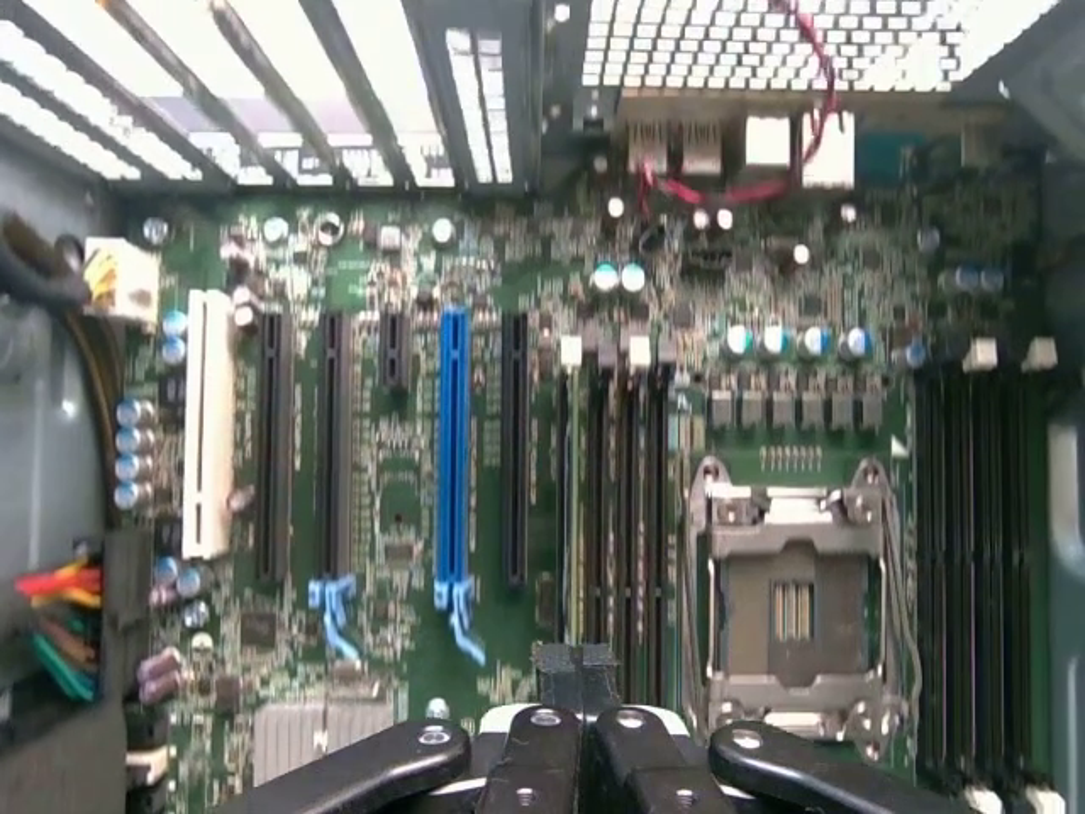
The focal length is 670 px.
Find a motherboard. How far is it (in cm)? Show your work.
Pixel: (468, 433)
Edge pixels: (155, 508), (915, 474)
Span in the image = √((915 − 155)² + (508 − 474)²) = 761 px
Real span ≈ 26.3 cm
Depth = focal length × real span ÷ span in the image = 670 × 26.3 ÷ 761 = 23.2 cm
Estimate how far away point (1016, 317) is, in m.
0.23
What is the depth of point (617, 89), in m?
0.20
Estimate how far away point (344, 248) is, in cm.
23.2
